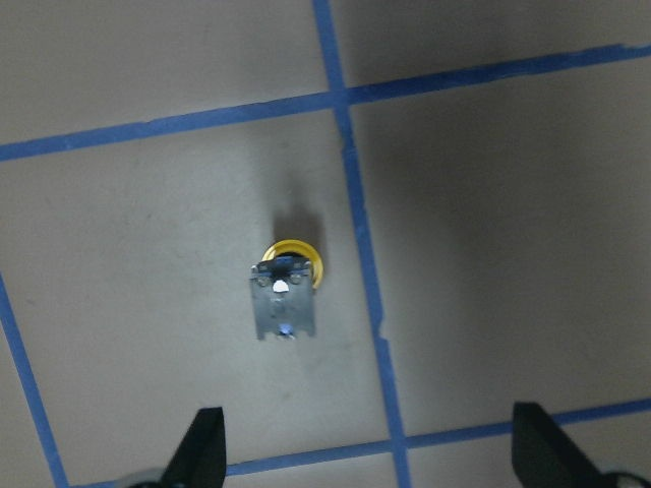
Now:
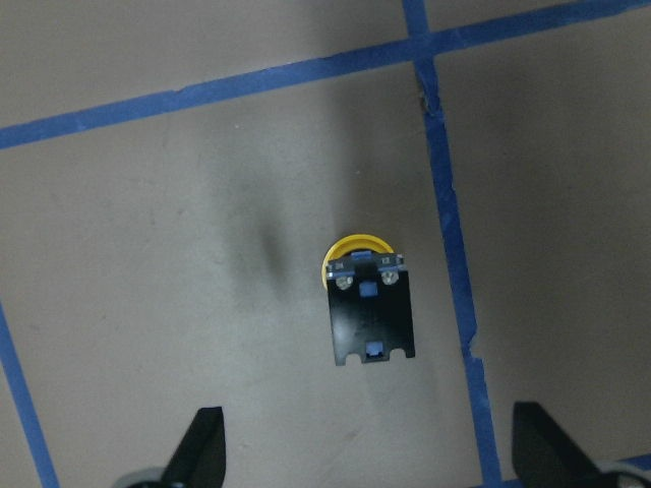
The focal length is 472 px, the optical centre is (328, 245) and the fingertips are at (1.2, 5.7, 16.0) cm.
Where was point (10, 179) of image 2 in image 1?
[15, 183]
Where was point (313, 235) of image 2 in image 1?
[255, 238]
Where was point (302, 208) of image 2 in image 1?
[246, 217]
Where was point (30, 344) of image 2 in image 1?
[27, 315]
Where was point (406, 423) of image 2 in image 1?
[333, 388]
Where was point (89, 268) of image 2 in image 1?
[77, 257]
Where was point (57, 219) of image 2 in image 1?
[52, 216]
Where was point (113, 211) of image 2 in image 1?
[95, 214]
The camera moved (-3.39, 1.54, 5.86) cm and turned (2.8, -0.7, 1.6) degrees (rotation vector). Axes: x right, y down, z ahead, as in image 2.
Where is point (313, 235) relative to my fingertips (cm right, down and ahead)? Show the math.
In image 1: (255, 238)
Lens distortion: small
Corrected for the turn = (255, 238) rotated by (-2.8, 0.7, -1.6) degrees = (261, 263)
Disparity in x = 261 - 313 = -52 px
Pixels from centre = 261 - 328 = -67 px
Depth = (focal length · move right - pixels from centre · move ahead) / disparity = (472 · (-3.39) - (-67) · 5.86) / (-52) = (-1600.08 - (-392.62)) / (-52) = -1207.46 / (-52) = 23.2 cm
Right of the camera = (x - centre x) · depth / focal length = (313 - 328) · 23.2 / 472 = -0.7 cm
Down from the camera = (y - centre y) · depth / focal length = (235 - 245) · 23.2 / 472 = -0.5 cm
Offset = (right, down, depth) - fingertips = (-0.7, -0.5, 23.2) - (1.2, 5.7, 16.0) = (-1.9, -6.2, 7.2) cm
If I closed now, would that point be between the fingertips? no
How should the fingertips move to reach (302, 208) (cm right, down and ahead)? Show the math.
In image 1: (246, 217)
Lens distortion: small
Corrected for the turn = (246, 217) rotated by (-2.8, 0.7, -1.6) degrees = (252, 242)
Disparity in x = 252 - 302 = -50 px
Pixels from centre = 252 - 328 = -76 px
Depth = (focal length · move right - pixels from centre · move ahead) / disparity = (472 · (-3.39) - (-76) · 5.86) / (-50) = (-1600.08 - (-445.36)) / (-50) = -1154.72 / (-50) = 23.1 cm
Right of the camera = (x - centre x) · depth / focal length = (302 - 328) · 23.1 / 472 = -1.3 cm
Down from the camera = (y - centre y) · depth / focal length = (208 - 245) · 23.1 / 472 = -1.8 cm
Offset = (right, down, depth) - fingertips = (-1.3, -1.8, 23.1) - (1.2, 5.7, 16.0) = (-2.5, -7.5, 7.1) cm
If I closed now, would that point be between the fingertips? no
